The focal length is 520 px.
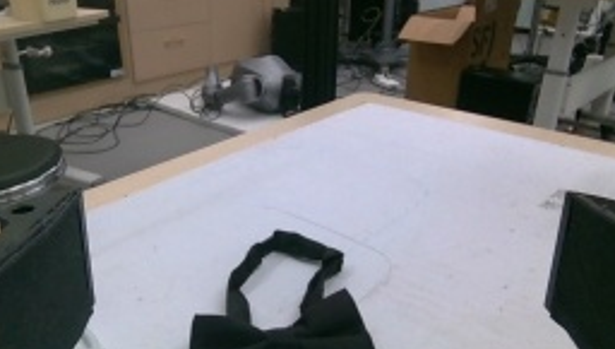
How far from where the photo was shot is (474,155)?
0.569 m

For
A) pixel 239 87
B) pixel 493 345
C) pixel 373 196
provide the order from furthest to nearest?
pixel 239 87 → pixel 373 196 → pixel 493 345

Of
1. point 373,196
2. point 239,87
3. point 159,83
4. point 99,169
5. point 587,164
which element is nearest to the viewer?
point 373,196

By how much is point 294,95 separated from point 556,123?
1.157 m

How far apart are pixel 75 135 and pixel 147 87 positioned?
0.646 m

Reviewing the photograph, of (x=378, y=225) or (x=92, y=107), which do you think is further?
(x=92, y=107)

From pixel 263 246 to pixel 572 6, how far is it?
183.8 cm

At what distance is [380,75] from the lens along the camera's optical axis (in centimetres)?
343.3

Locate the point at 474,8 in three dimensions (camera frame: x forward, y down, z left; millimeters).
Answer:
(2288, -703, -704)

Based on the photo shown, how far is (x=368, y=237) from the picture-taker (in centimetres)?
40.8

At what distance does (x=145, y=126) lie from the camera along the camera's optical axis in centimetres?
253.2

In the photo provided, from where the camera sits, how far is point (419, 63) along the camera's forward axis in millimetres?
2385

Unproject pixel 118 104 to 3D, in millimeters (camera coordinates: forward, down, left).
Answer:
(2829, -386, 1048)

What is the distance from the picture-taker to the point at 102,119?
2.617 m

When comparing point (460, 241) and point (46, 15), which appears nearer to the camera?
point (460, 241)

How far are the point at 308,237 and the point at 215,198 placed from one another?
103 millimetres

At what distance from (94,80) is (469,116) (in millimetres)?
2444

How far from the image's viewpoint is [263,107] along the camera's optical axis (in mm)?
2592

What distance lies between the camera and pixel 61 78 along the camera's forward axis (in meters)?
2.583

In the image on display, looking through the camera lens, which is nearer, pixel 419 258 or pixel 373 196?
pixel 419 258

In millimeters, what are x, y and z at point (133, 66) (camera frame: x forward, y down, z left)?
(2821, -596, 962)

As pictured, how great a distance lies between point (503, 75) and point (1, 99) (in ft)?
6.325

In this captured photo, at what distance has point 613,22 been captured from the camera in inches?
100.79
